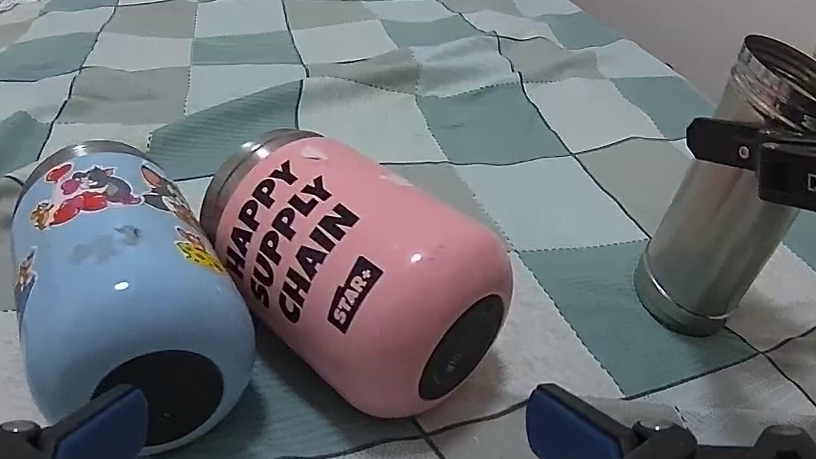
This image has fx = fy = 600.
Prompt: From this vantage point, how far off is the blue cup located at (125, 285) (millimeters)? A rough figure will do. Format: JSON
Response: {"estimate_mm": 172}

Prompt: Please identify which of the pink cup located at (356, 269) and the bed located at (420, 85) is nearest the camera. Format: JSON
Response: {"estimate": "pink cup"}

Prompt: How long do you think the pink cup located at (356, 269) is (millimeters)? A rough figure will do. Format: JSON
Response: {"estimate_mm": 129}

Prompt: Does the pink cup located at (356, 269) stretch wider than 190 mm? Format: JSON
Response: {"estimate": false}

